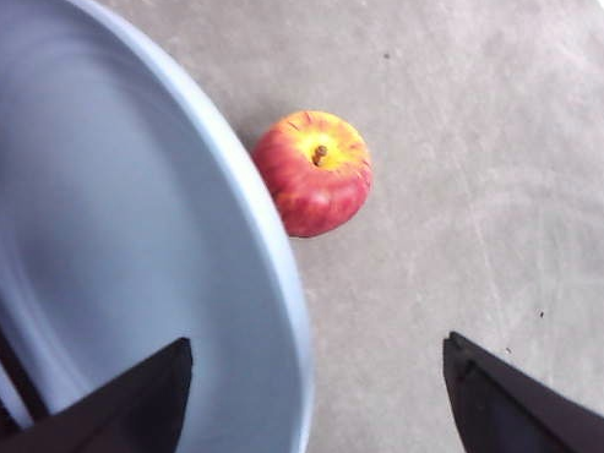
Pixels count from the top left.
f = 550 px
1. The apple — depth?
32.3cm.
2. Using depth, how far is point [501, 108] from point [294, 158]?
28.8cm
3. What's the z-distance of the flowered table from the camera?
I can't spot any flowered table.
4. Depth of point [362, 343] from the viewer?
That's 37.0cm.
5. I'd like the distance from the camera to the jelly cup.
I'd need a view that shows the jelly cup, and this one doesn't.
